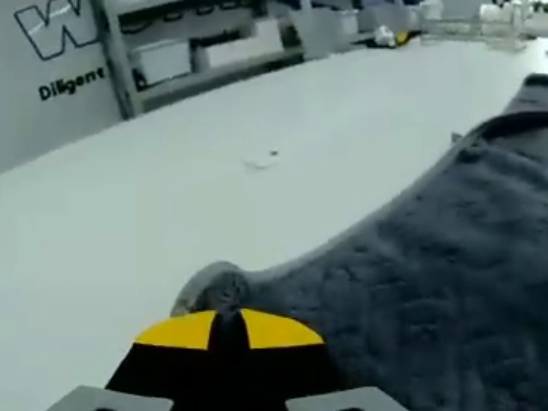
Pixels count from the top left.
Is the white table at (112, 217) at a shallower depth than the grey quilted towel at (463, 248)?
No
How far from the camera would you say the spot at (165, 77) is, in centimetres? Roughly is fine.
The depth is 202 cm.
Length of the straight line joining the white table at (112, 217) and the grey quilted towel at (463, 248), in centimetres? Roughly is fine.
Just about 32 cm.
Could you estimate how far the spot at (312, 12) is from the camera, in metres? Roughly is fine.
2.07 m.
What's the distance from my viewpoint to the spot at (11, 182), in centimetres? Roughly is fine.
The spot at (11, 182) sits about 53 cm away.
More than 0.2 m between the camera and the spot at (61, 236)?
Yes
